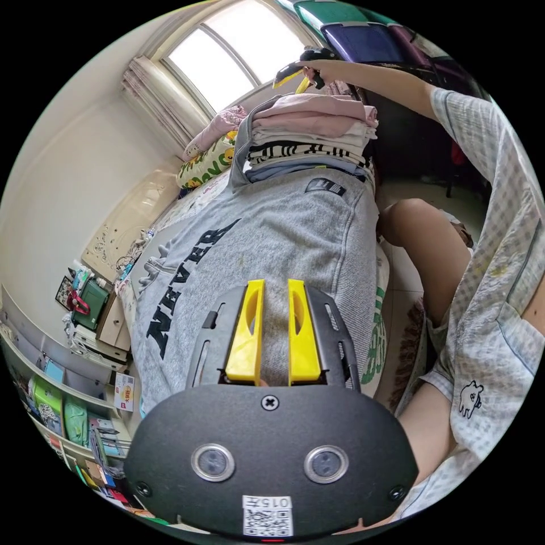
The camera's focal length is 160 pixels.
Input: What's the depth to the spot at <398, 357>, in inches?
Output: Approx. 28.1 in
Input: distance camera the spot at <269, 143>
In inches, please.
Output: Approx. 24.6 in
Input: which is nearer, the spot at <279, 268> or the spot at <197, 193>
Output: The spot at <279, 268>
